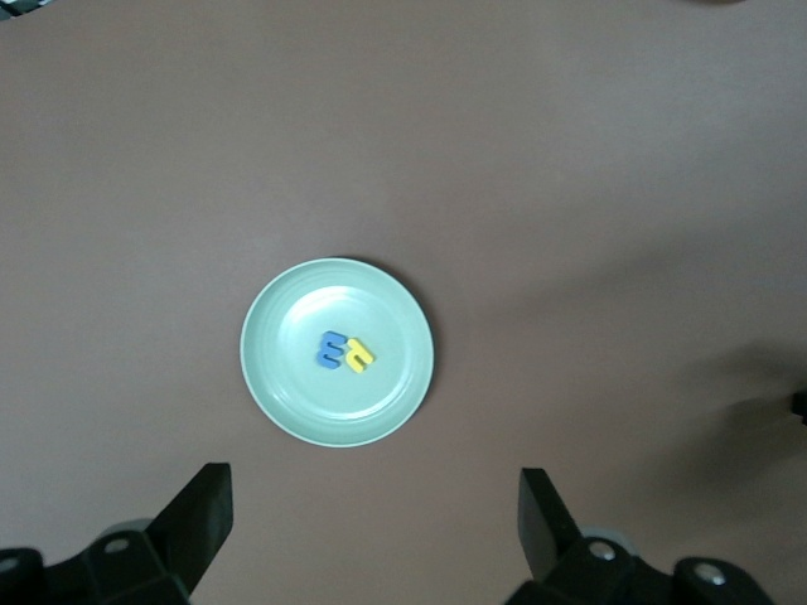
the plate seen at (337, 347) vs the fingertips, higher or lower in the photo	higher
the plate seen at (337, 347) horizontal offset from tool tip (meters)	0.065 to the left
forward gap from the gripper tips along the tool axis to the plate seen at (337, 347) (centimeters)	35.5
